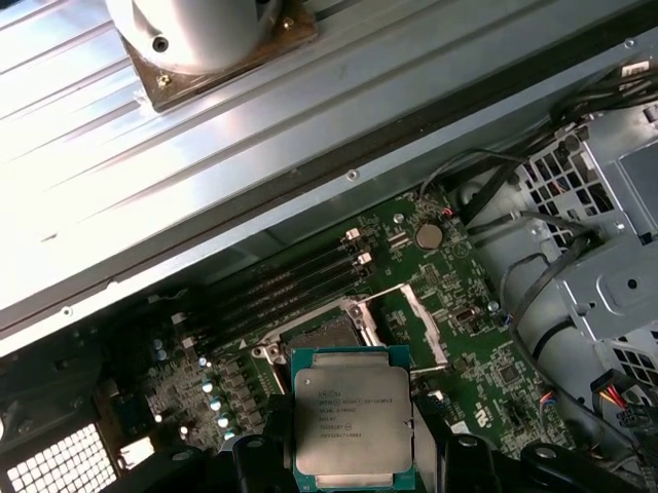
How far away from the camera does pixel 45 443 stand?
9.36 inches

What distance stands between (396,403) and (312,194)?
9.1cm

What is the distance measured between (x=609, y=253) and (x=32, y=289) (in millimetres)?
429

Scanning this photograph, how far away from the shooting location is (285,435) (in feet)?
0.399

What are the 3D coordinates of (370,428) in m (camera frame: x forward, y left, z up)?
(0.144, -0.015, -0.063)

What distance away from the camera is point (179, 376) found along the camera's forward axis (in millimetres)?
319

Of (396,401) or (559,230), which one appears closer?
(396,401)

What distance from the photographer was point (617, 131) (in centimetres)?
24.6

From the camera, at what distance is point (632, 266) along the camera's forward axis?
238mm

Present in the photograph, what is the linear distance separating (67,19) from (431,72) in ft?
1.050

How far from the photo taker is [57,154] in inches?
13.65

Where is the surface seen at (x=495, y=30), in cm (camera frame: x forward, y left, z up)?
(33.9, -14.0, 18.7)

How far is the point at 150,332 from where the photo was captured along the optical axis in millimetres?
322

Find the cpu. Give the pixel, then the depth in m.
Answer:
[352, 416], 0.145 m

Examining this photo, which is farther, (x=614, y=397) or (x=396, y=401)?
(x=614, y=397)

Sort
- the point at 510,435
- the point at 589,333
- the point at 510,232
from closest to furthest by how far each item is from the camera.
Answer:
1. the point at 589,333
2. the point at 510,435
3. the point at 510,232

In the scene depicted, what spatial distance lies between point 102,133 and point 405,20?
0.909ft

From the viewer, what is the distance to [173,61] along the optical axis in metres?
0.328
